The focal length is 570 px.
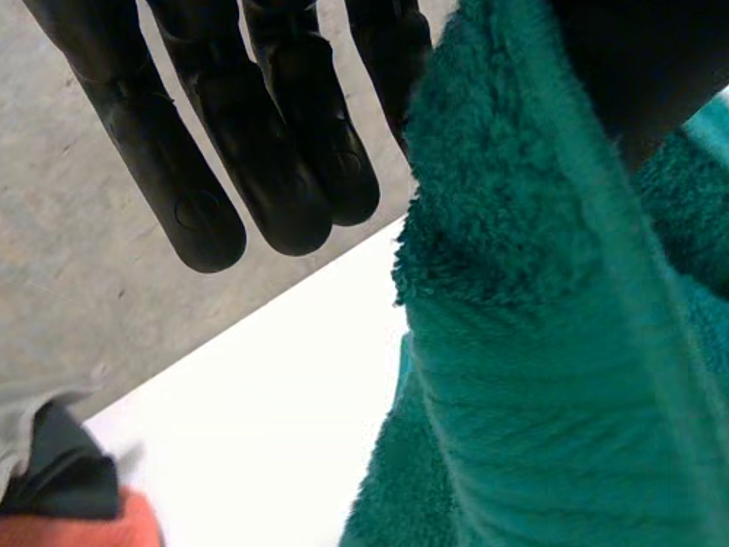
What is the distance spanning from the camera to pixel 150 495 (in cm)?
39.3

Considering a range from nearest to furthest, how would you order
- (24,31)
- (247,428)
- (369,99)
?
1. (247,428)
2. (24,31)
3. (369,99)

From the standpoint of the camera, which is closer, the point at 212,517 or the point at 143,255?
the point at 212,517

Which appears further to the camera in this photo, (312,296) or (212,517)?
(312,296)

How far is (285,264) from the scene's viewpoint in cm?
70.7

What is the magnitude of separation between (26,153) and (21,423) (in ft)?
1.23

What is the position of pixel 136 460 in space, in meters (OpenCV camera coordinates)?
(-0.183, 0.150, 0.461)

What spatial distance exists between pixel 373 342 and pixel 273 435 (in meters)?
0.10

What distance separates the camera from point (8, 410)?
324mm

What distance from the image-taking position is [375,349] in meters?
0.43

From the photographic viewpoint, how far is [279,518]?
12.08 inches

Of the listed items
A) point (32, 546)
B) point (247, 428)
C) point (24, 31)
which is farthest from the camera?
point (24, 31)

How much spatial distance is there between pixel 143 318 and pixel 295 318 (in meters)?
0.19

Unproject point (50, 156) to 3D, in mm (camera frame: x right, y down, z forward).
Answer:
(-328, -122, 591)

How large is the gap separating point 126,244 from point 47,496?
368mm

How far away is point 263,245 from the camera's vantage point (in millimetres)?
692

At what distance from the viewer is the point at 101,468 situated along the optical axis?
33.8 cm

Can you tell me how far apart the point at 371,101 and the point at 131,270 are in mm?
357

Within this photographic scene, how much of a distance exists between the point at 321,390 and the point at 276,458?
0.07 meters

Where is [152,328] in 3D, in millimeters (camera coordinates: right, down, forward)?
(-242, 63, 651)

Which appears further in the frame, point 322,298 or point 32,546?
point 322,298

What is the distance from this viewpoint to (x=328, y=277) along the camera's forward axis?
669 millimetres

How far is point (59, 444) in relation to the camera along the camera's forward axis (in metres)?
0.32
